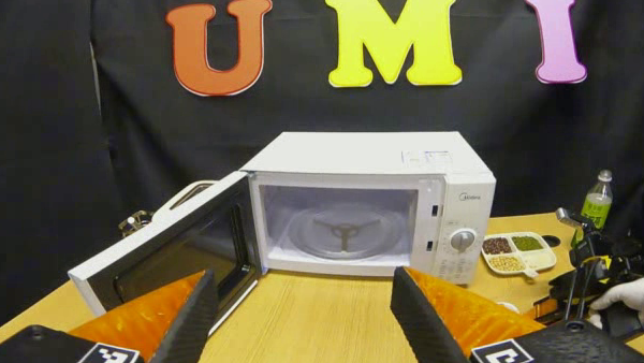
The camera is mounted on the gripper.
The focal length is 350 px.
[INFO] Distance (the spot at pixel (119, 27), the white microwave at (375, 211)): 904 mm.
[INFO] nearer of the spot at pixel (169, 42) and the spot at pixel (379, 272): The spot at pixel (379, 272).
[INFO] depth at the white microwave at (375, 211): 741 mm.
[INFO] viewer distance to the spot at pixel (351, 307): 543 mm.
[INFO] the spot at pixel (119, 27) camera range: 773 mm.
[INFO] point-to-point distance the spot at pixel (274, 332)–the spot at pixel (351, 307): 135 mm.
